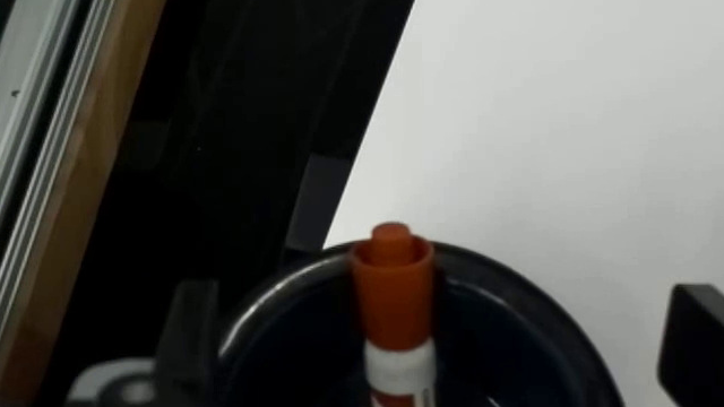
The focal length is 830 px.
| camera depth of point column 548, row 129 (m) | 0.314 |
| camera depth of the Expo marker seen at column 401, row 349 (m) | 0.191 |
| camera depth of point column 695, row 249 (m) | 0.294 |
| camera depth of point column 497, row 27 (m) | 0.333 |
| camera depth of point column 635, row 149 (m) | 0.309 |
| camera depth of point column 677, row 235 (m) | 0.296 |
